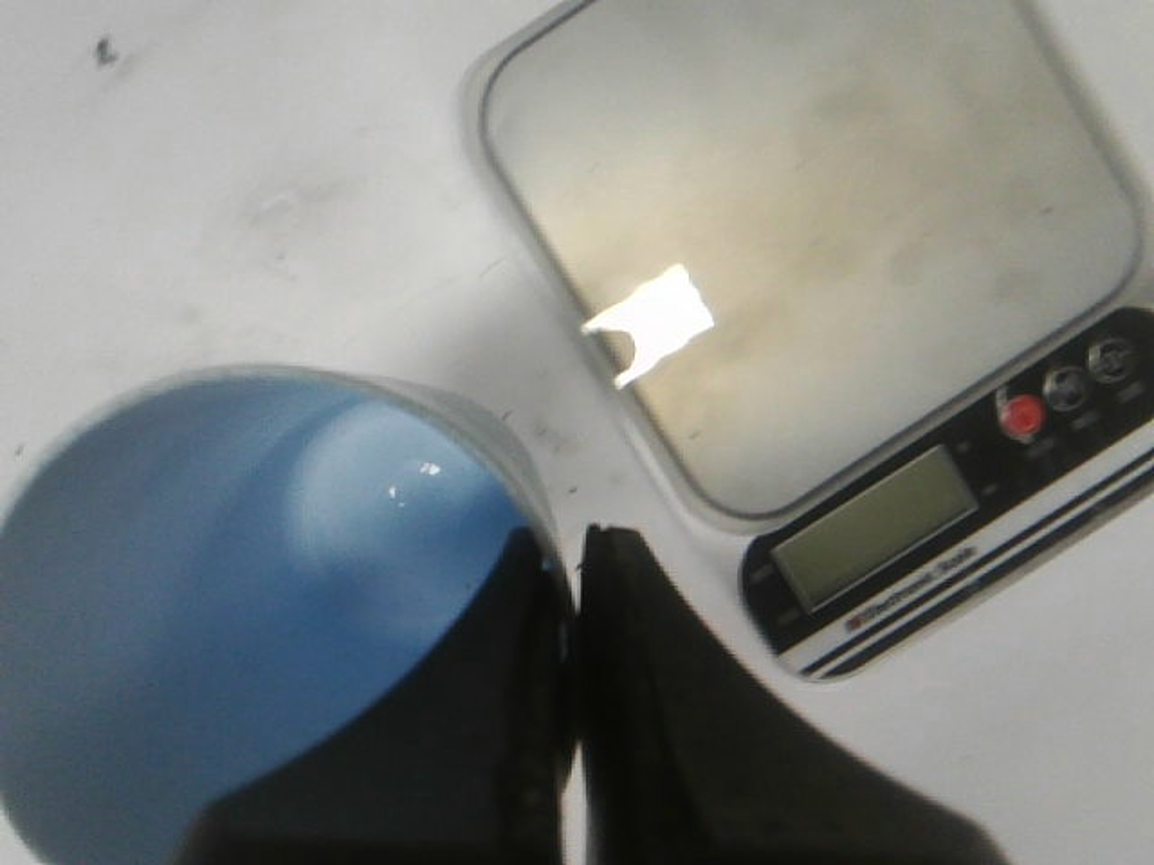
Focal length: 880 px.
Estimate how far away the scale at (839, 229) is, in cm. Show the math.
Real span ≈ 14.0 cm
Opposite edges: (620, 388), (1096, 120)
Span in pixels = √((1096 - 620)² + (388 - 120)²) = 546 px
Distance = focal length · real span / span in pixels = 880 · 14.0 / 546 = 22.6 cm
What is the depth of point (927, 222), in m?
0.226
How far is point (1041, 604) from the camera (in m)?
0.269
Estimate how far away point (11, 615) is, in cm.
12.6
